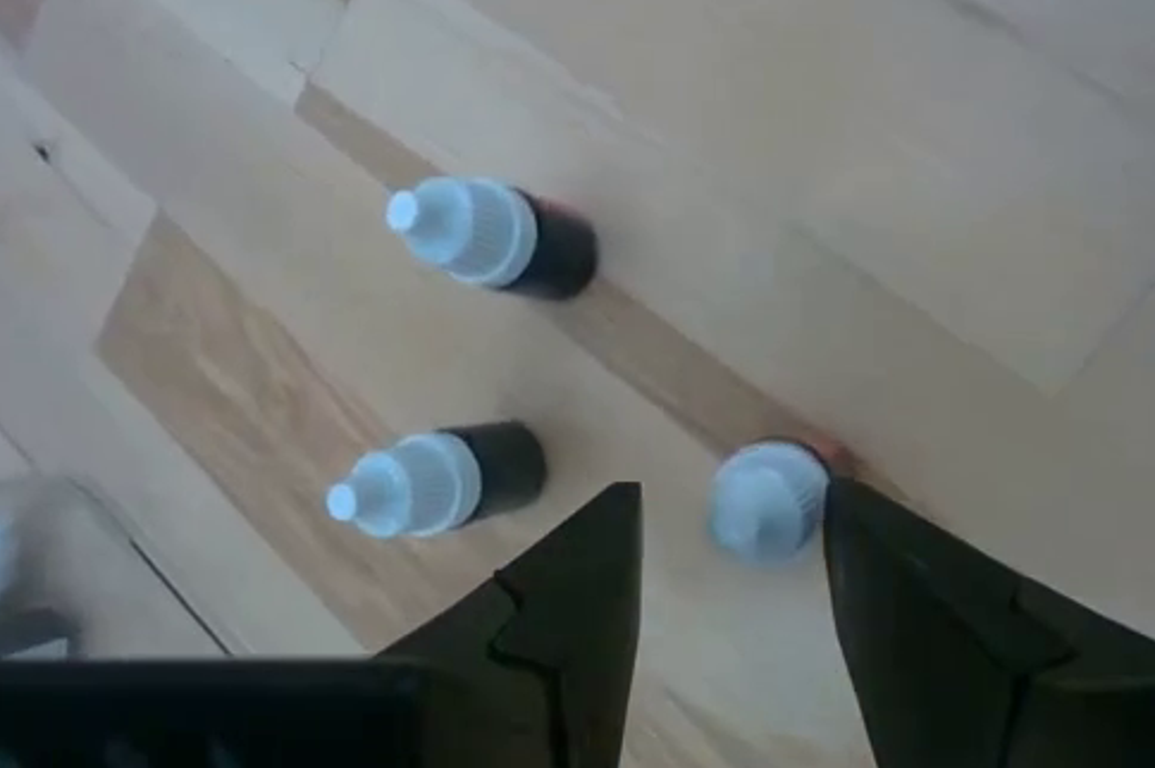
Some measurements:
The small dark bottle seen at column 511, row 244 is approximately 1.8 centimeters in width.
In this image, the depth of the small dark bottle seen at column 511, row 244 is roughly 13.1 centimeters.
